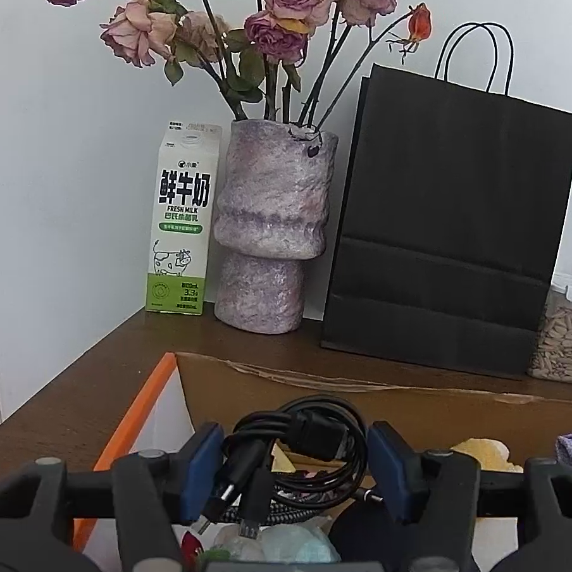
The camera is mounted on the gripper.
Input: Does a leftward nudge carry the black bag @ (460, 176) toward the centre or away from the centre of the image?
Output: toward the centre
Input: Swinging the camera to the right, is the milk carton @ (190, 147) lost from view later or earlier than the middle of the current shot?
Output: earlier
